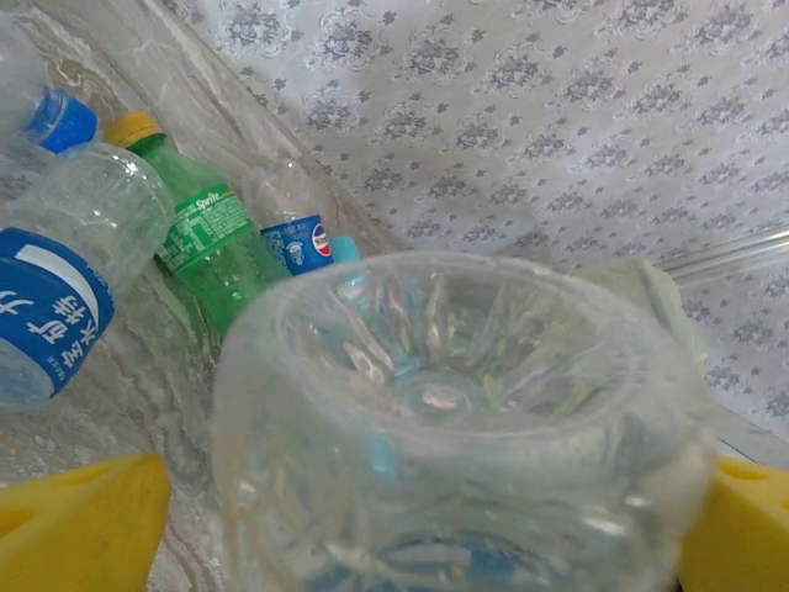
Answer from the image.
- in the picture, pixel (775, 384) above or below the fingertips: Above
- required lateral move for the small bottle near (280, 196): Left
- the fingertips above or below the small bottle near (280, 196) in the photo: Below
